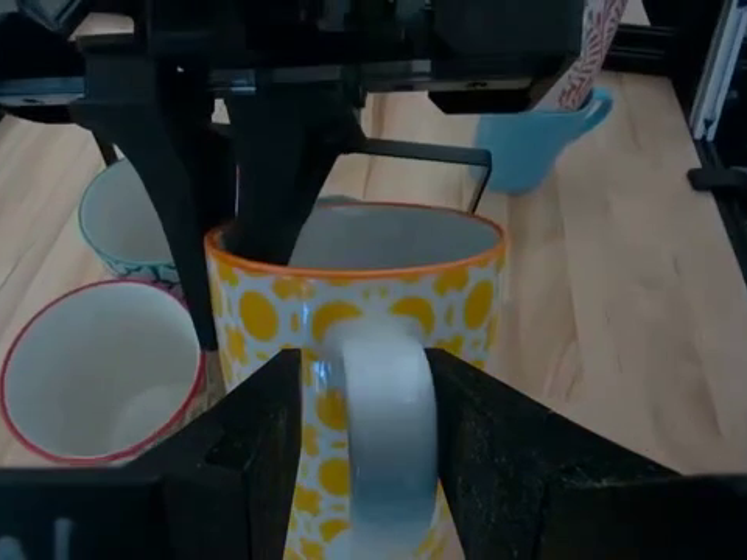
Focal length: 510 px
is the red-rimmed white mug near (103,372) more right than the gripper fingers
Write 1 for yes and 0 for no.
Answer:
0
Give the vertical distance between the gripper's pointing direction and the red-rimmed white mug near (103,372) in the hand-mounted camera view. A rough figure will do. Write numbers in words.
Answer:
Eight centimetres down
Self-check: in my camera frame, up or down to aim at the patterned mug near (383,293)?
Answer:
Up
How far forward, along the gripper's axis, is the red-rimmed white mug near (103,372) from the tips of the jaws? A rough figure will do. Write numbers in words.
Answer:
Fourteen centimetres
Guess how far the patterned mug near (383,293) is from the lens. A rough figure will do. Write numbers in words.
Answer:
Eleven centimetres
